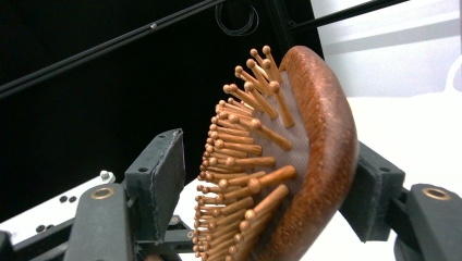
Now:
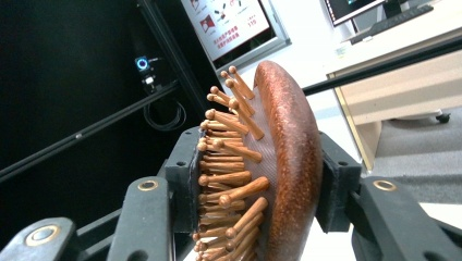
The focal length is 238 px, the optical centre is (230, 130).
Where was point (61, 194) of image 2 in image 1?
[138, 81]
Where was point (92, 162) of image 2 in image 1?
[164, 56]
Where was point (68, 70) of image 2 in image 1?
out of view
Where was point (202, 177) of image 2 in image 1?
moved
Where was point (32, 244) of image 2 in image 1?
out of view
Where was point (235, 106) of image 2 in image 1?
moved
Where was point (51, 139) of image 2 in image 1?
[130, 26]
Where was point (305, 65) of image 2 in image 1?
out of view
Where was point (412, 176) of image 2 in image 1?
out of view
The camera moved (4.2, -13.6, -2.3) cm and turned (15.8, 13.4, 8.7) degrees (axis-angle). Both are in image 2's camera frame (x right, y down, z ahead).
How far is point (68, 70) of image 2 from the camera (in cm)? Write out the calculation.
Same point in image 1: out of view, so can't triangulate
Depth ≈ 116.4 cm
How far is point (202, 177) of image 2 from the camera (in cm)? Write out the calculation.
Same point in image 1: it moved, so can't triangulate
Depth ≈ 9.0 cm
